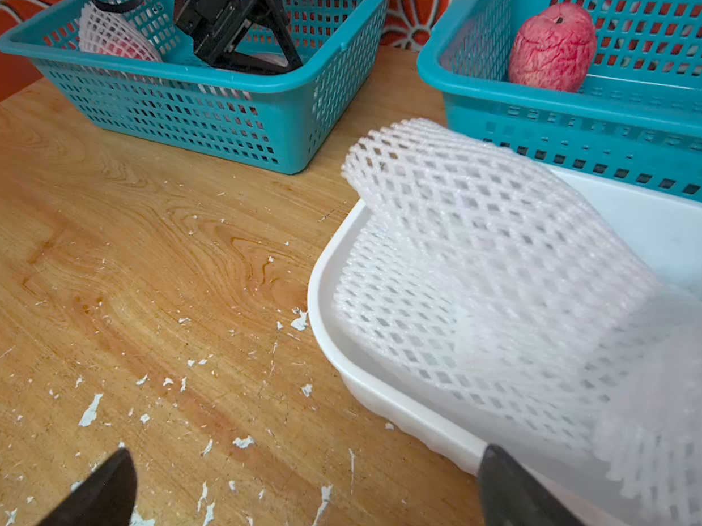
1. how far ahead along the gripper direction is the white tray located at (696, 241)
11.7 centimetres
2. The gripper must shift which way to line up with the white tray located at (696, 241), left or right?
right
